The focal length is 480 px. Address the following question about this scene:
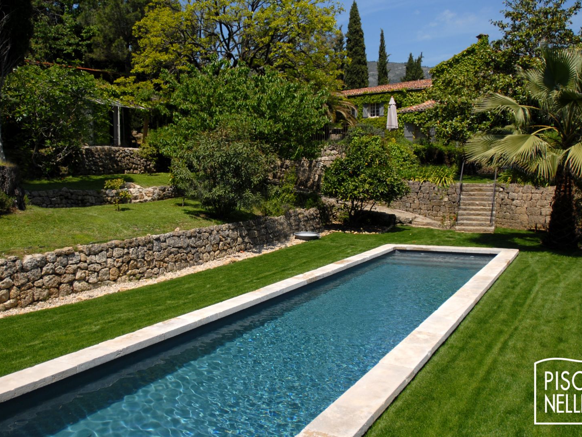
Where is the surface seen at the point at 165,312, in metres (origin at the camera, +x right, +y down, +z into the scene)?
(-2.36, 1.77, 8.86)

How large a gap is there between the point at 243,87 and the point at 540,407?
14300mm

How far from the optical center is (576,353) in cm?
684

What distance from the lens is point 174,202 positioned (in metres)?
17.2

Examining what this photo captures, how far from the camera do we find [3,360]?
6551 millimetres

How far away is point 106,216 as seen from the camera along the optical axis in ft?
43.1

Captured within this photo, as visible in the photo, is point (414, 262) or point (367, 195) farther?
point (367, 195)

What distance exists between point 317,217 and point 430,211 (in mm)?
5183

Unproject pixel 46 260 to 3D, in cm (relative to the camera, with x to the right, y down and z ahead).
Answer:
(-507, 87, 972)

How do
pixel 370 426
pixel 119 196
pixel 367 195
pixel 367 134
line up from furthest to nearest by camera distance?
1. pixel 367 134
2. pixel 367 195
3. pixel 119 196
4. pixel 370 426

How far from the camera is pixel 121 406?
587 cm

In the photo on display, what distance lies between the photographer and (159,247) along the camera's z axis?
12.3 metres

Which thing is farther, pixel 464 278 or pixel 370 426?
pixel 464 278

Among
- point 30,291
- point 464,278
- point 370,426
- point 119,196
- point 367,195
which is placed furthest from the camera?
point 367,195

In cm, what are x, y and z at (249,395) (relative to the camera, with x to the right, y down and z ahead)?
(-54, 233, 627)

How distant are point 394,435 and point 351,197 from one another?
14.4 metres

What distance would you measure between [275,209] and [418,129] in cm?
1838

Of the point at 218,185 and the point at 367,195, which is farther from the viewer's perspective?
the point at 367,195

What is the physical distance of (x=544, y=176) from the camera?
13.3m

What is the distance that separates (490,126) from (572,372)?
14.7m

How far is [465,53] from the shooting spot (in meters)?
30.5

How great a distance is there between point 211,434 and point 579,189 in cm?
1612

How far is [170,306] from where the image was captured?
9.29m
